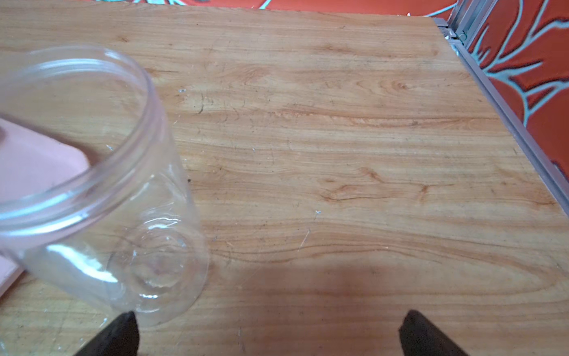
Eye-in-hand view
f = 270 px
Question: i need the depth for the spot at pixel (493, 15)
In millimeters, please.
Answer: about 395mm

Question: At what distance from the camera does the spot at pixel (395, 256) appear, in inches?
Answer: about 7.3in

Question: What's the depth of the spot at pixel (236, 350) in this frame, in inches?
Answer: about 5.8in

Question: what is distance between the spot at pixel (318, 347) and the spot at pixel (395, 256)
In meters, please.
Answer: about 0.074m

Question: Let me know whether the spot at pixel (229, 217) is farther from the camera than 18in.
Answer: no

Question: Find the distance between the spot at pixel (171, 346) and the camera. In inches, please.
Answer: about 5.7in

